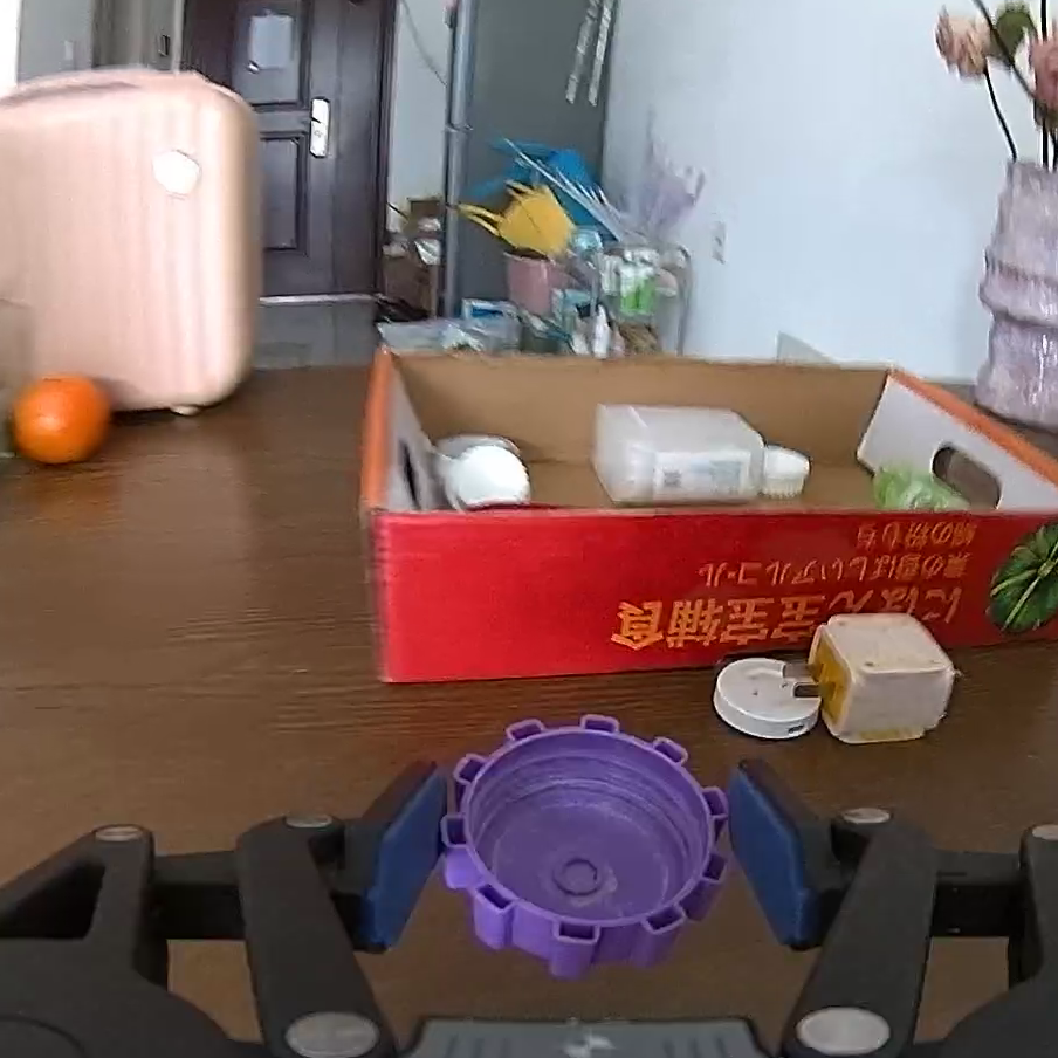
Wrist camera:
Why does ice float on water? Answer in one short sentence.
Ice floats because it is less dense than liquid water.
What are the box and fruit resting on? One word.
Table
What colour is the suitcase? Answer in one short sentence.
The suitcase is pink.
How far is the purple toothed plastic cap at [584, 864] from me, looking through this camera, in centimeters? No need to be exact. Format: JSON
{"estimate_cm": 15}
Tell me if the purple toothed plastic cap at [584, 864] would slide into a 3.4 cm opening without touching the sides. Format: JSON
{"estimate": false}
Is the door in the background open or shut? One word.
Shut
